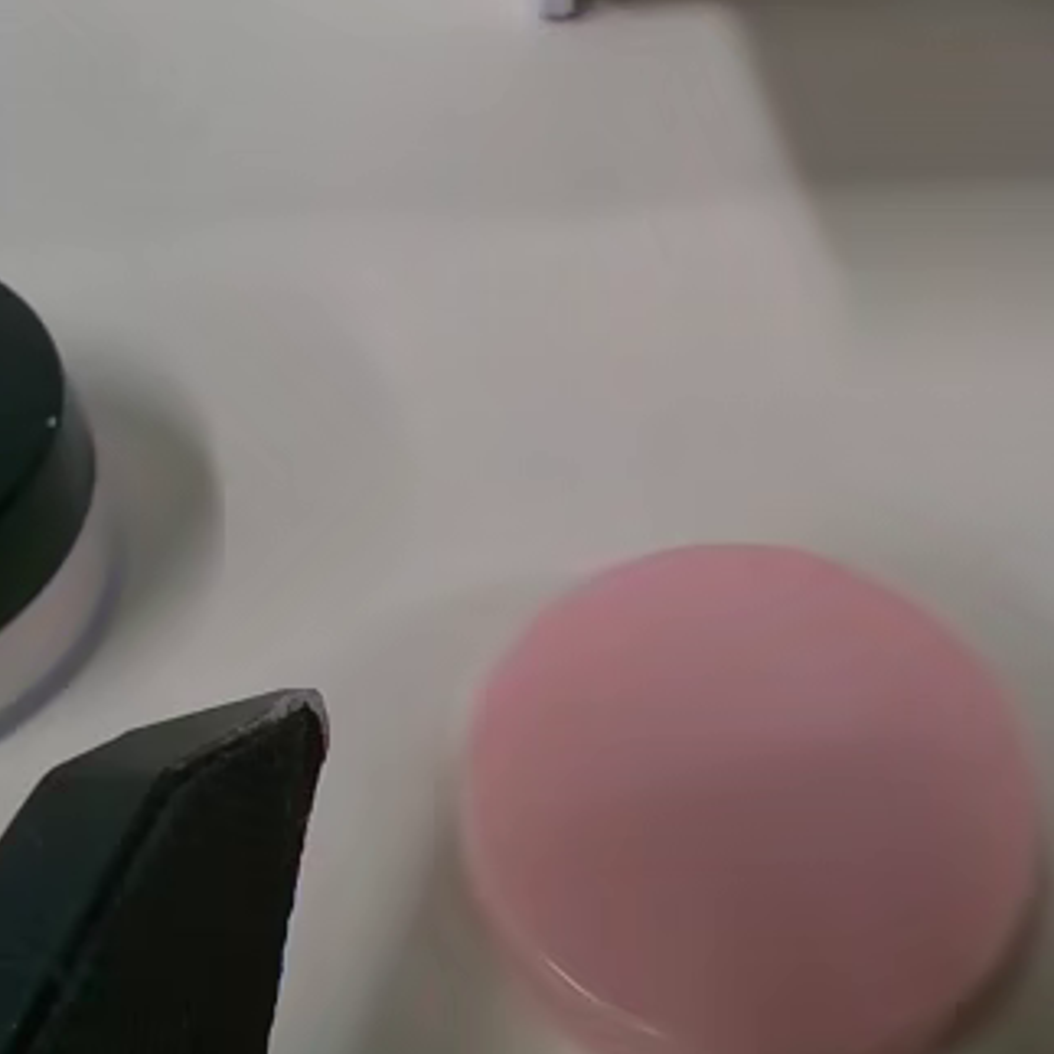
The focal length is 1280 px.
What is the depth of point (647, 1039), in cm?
10.7
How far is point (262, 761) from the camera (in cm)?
8.8
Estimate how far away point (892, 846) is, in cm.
11.3
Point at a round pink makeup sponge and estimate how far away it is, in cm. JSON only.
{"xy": [748, 797], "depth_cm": 11.5}
